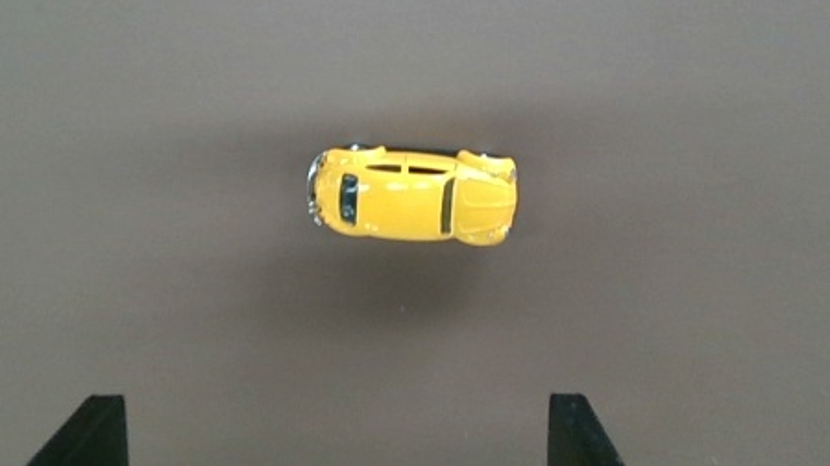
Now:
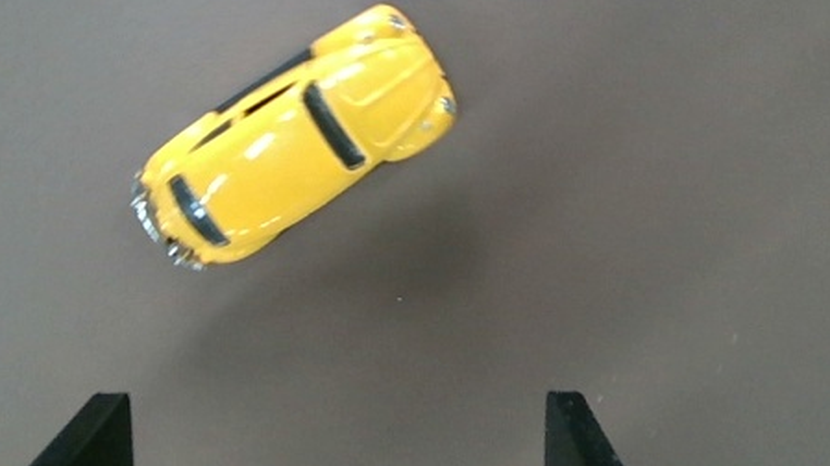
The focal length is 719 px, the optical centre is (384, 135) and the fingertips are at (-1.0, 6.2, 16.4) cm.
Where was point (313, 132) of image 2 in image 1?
[439, 204]
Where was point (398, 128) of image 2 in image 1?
[476, 227]
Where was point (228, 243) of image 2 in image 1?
[352, 224]
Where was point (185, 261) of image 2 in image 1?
[314, 213]
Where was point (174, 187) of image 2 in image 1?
[345, 177]
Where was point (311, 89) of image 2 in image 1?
[450, 181]
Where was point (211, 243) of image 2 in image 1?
[341, 217]
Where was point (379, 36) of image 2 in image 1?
[499, 176]
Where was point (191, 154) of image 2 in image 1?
[366, 169]
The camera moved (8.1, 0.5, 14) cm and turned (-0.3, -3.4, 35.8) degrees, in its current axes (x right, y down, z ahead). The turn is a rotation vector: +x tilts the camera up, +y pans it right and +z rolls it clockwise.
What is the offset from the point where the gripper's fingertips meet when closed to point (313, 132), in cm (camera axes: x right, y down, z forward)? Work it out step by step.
Match in image 1: (439, 204)
Lens distortion: small
Corrected for the turn = (439, 204) rotated by (0.3, 3.4, -35.8) degrees = (509, 142)
Parallax in x = 509 − 313 = 196 px
Pixels from centre = 509 − 384 = 125 px
Depth = (focal length × move right − pixels from centre × move ahead) / parallax = (719 × 8.1 − 125 × 14) / 196 = (5823.9 − 1750) / 196 = 4073.9 / 196 = 20.8 cm
Right of the camera = (x − centre x) × depth / focal length = (313 − 384) × 20.8 / 719 = -2.1 cm
Down from the camera = (y − centre y) × depth / focal length = (132 − 135) × 20.8 / 719 = -0.1 cm
Offset = (right, down, depth) − fingertips = (-2.1, -0.1, 20.8) − (-1.0, 6.2, 16.4) = (-1.1, -6.3, 4.4) cm
Between the fingers? no
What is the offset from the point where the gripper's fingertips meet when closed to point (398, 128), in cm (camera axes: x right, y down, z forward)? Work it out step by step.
Match in image 1: (476, 227)
Lens distortion: small
Corrected for the turn = (476, 227) rotated by (0.3, 3.4, -35.8) degrees = (553, 139)
Parallax in x = 553 − 398 = 155 px
Pixels from centre = 553 − 384 = 169 px
Depth = (focal length × move right − pixels from centre × move ahead) / parallax = (719 × 8.1 − 169 × 14) / 155 = (5823.9 − 2366) / 155 = 3457.9 / 155 = 22.3 cm
Right of the camera = (x − centre x) × depth / focal length = (398 − 384) × 22.3 / 719 = 0.4 cm
Down from the camera = (y − centre y) × depth / focal length = (128 − 135) × 22.3 / 719 = -0.2 cm
Offset = (right, down, depth) − fingertips = (0.4, -0.2, 22.3) − (-1.0, 6.2, 16.4) = (1.4, -6.4, 5.9) cm
Between the fingers? no
